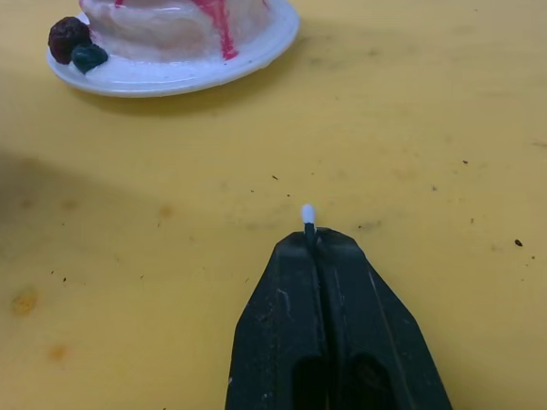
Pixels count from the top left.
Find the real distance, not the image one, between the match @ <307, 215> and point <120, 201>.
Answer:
2.4 inches.
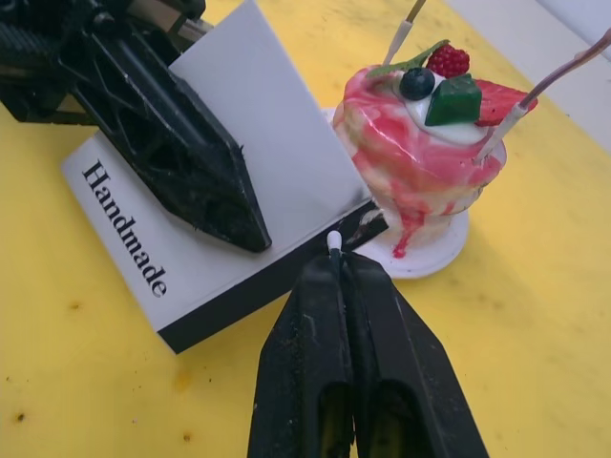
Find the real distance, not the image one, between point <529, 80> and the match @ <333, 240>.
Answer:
15.7 inches.
